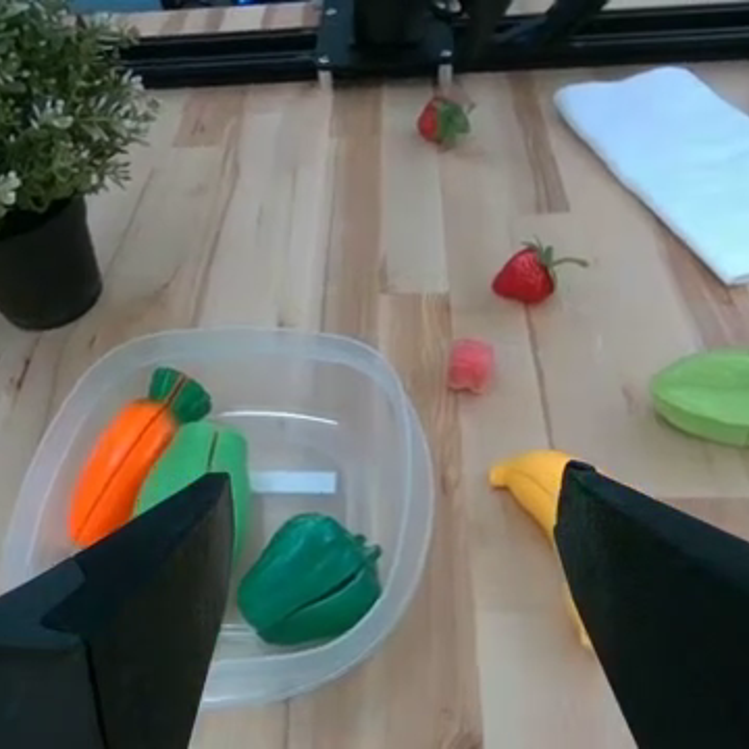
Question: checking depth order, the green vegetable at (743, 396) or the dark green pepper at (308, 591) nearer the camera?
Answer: The dark green pepper

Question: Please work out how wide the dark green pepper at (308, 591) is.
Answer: Around 4.4 centimetres

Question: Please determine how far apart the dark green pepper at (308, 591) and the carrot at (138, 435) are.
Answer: Around 11.2 centimetres

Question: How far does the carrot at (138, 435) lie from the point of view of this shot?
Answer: Around 31.0 centimetres

